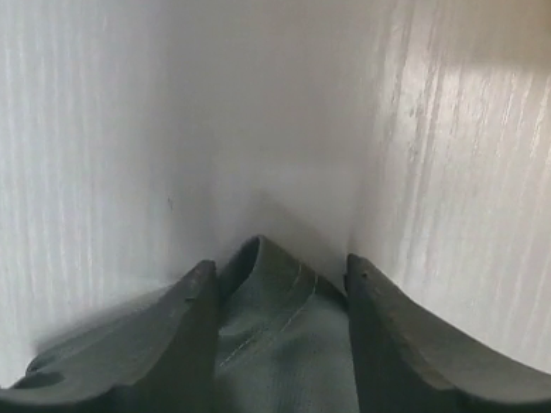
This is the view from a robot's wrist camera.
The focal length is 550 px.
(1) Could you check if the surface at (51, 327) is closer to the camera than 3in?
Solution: No.
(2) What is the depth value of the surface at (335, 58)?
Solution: About 5in.
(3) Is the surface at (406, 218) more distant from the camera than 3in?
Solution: Yes.
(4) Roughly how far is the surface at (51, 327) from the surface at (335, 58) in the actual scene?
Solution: About 4in.
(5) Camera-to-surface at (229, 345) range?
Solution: About 6in.
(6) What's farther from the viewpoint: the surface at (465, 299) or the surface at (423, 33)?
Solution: The surface at (465, 299).
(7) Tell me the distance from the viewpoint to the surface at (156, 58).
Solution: About 5in.
